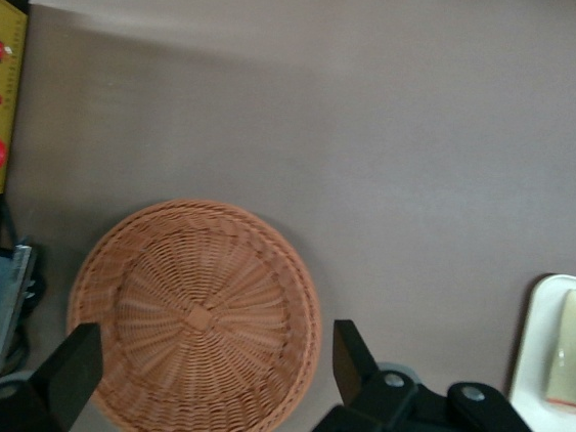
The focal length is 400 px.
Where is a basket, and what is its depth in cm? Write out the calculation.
Position in the image: (200, 294)
Endpoints: (69, 315), (319, 315)
Apparent size = 319 - 69 = 250 px
Physical size ≈ 28.8 cm
Depth = focal length × physical size / apparent size = 400 × 28.8 / 250 = 46.1 cm
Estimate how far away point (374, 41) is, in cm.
49.9
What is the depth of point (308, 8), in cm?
50.3
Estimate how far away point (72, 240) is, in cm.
51.2
